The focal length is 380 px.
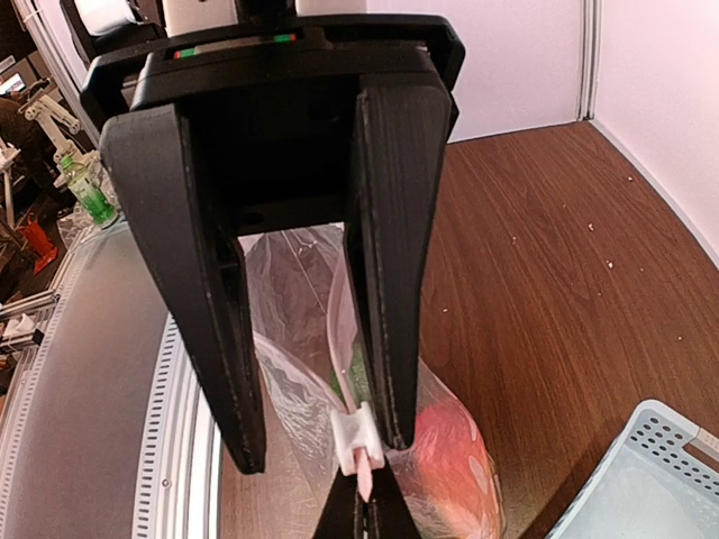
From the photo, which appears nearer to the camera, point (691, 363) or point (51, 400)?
point (691, 363)

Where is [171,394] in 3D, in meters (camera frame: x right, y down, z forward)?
(-0.264, 0.174, 0.454)

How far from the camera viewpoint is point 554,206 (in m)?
0.53

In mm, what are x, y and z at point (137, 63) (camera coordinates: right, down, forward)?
(-56, -50, 73)

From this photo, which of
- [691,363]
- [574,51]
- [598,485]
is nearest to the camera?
[598,485]

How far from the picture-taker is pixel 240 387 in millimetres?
72

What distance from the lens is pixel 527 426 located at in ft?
1.12

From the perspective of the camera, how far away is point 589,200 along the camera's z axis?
20.46 inches

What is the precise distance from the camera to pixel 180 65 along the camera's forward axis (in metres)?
0.07

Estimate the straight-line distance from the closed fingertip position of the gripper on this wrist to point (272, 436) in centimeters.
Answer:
34.5

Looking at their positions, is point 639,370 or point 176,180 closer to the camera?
point 176,180

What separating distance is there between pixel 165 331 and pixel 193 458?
0.22 metres

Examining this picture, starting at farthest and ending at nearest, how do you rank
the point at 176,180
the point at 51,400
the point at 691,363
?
the point at 51,400
the point at 691,363
the point at 176,180

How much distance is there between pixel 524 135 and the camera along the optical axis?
665mm

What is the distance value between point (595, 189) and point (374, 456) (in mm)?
607

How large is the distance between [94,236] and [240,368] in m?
0.97

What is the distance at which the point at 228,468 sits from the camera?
374 millimetres

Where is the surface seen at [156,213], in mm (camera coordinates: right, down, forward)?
(-39, -10, 63)

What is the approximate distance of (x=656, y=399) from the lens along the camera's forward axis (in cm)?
31.2

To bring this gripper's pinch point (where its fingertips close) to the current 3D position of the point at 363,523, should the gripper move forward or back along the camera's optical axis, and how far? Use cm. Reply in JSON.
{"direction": "back", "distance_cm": 2.6}

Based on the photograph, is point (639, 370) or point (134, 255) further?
point (134, 255)

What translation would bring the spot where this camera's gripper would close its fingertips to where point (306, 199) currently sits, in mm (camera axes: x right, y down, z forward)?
(-20, -75, 22)

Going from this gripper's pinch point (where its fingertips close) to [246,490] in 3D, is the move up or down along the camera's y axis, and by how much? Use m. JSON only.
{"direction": "down", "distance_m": 0.189}

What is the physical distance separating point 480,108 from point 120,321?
78.0cm

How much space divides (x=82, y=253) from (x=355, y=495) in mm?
981

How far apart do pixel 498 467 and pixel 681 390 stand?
230 mm

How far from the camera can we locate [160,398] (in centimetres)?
45.3
